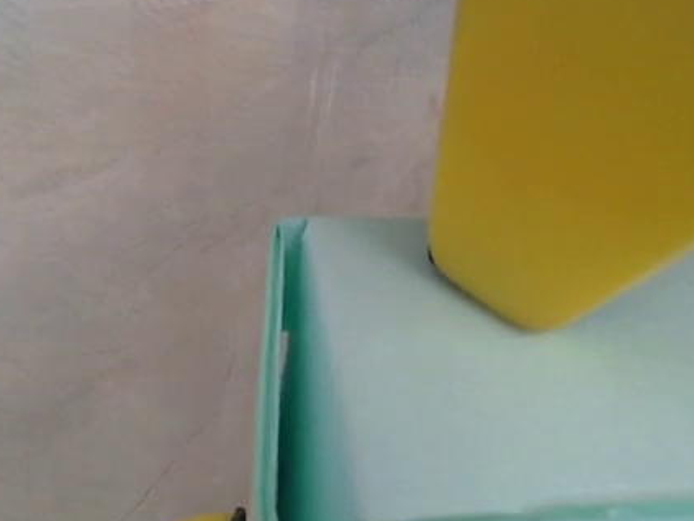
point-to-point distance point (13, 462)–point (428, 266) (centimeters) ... 12.6
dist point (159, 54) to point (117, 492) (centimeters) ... 23.1
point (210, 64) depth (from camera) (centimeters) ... 31.2
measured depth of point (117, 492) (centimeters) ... 14.6
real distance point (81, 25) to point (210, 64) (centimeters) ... 7.6
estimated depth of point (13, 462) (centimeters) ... 14.7
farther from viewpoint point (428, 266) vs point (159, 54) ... point (159, 54)
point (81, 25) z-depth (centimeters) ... 32.5
